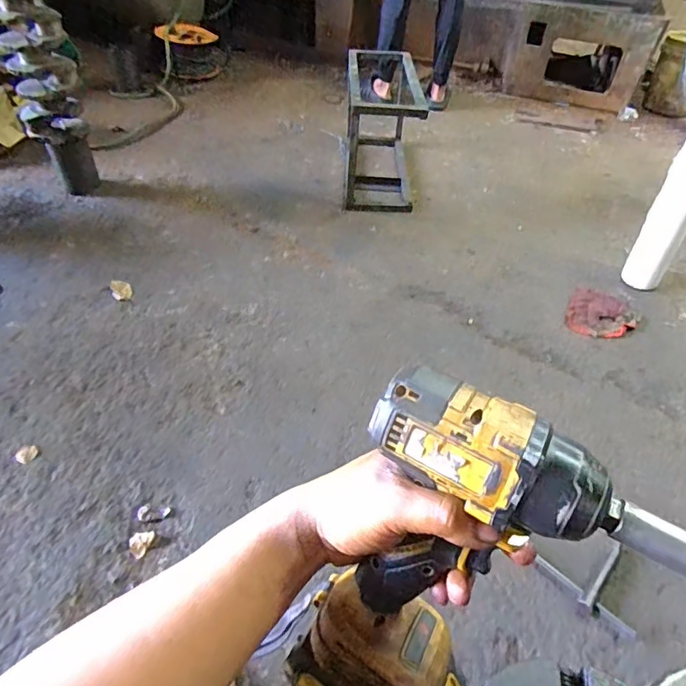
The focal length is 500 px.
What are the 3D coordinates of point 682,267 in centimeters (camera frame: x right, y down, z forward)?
(108.4, -24.1, 152.2)

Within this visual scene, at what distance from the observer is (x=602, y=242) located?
5.164ft

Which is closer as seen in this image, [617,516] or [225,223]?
[617,516]

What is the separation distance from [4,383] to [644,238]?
63.79 inches

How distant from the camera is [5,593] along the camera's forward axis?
817 millimetres

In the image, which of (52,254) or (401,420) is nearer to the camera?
(401,420)

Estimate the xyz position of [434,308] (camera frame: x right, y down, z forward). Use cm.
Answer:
(25.4, -9.6, 134.3)

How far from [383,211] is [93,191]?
965 millimetres

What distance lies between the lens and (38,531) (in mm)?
881

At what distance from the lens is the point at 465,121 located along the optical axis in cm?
225.1

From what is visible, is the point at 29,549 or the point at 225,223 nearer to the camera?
the point at 29,549

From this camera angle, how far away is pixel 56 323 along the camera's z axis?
4.010 feet

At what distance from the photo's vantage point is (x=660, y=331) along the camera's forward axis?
4.214 feet

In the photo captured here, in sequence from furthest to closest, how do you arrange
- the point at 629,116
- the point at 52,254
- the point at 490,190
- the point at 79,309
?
the point at 629,116
the point at 490,190
the point at 52,254
the point at 79,309

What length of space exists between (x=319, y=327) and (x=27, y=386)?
0.653 m

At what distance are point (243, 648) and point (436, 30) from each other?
246.1 centimetres

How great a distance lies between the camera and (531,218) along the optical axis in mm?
1668

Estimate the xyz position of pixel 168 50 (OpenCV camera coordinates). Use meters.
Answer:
(-0.863, -1.464, 2.460)

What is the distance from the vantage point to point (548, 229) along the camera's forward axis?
64.16 inches

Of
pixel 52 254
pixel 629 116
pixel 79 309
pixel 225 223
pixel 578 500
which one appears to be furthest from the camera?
pixel 629 116

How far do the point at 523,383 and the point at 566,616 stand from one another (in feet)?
1.626

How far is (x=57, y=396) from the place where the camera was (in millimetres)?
1087

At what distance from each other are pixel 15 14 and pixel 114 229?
61.8 centimetres
